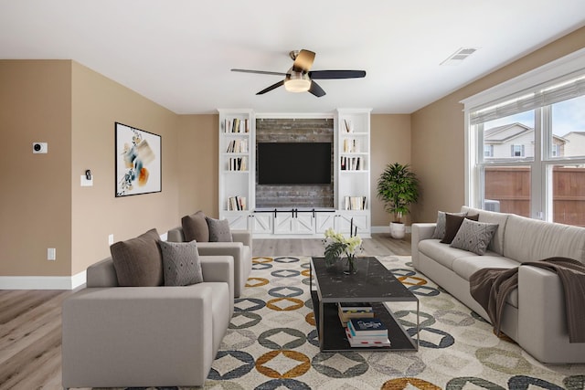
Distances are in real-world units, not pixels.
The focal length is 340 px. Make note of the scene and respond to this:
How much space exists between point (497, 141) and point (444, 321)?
2901mm

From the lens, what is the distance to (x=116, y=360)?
1.91 m

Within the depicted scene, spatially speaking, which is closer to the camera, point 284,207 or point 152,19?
point 152,19

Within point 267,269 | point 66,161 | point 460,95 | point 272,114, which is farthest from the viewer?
point 272,114

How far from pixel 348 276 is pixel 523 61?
3305mm

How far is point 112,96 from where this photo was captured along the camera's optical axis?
4.73 meters

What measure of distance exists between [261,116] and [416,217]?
3.94 m

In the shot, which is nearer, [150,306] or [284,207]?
[150,306]

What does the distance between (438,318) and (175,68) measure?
4.02 m

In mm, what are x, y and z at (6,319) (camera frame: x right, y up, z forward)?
(-2534, -1103, 3057)

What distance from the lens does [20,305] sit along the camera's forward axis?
338 centimetres

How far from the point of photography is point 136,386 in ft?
6.40

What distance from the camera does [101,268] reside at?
2172mm

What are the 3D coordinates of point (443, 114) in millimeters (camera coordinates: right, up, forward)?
(2646, 1407, 6027)

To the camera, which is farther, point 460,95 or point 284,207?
point 284,207

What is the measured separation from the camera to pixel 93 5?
8.91ft

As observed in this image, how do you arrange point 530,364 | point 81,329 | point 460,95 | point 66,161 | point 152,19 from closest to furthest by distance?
point 81,329 → point 530,364 → point 152,19 → point 66,161 → point 460,95

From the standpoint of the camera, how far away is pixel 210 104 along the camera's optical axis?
254 inches

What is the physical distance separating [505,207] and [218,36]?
13.3ft

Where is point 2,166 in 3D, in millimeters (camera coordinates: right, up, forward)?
(-3242, 317, 3850)

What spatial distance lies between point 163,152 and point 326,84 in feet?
11.1

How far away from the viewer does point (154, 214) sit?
244 inches

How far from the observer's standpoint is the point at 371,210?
25.0ft
